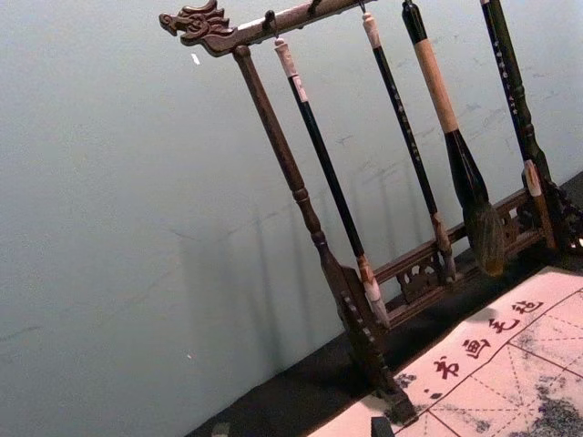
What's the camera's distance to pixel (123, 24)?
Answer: Roughly 32.6 cm from the viewpoint.
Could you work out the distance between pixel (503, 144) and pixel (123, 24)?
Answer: Looks like 44.6 cm.
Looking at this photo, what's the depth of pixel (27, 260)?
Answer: Estimated at 31.9 cm.
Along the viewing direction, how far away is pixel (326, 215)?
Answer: 39.5 cm, roughly.
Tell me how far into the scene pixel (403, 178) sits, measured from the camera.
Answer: It's 41.5 cm away.
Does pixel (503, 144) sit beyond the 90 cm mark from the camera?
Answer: no
